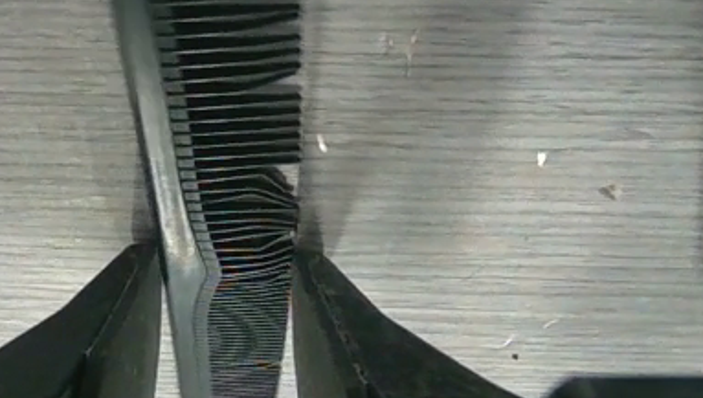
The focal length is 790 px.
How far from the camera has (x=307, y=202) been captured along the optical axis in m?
0.14

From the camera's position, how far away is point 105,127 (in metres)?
0.12

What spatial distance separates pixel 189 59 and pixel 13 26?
25 millimetres

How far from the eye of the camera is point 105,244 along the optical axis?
0.471ft

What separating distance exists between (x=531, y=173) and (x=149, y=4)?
0.220 ft

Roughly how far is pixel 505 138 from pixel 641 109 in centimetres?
2.0

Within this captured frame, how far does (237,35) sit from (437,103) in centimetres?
3.2

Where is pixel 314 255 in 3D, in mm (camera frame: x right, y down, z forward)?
(-7, 10, 139)

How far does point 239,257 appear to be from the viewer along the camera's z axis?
144 millimetres

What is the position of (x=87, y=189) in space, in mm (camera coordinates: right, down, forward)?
(-46, -2, 132)

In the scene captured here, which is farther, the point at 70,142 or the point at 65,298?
the point at 65,298

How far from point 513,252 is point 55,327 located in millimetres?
84

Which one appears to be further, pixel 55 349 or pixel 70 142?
pixel 70 142

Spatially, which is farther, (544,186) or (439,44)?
(544,186)

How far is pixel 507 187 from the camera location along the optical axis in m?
0.14

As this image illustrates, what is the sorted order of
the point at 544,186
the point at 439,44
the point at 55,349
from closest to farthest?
the point at 55,349 < the point at 439,44 < the point at 544,186

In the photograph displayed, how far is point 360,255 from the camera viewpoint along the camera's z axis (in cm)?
14.9

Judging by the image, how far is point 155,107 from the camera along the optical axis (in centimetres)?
11.5

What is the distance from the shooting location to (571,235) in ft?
0.48

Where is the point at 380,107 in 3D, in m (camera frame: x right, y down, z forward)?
(0.004, -0.014, 0.120)

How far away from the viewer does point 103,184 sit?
0.13 metres

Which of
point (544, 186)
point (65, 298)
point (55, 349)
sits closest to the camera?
point (55, 349)
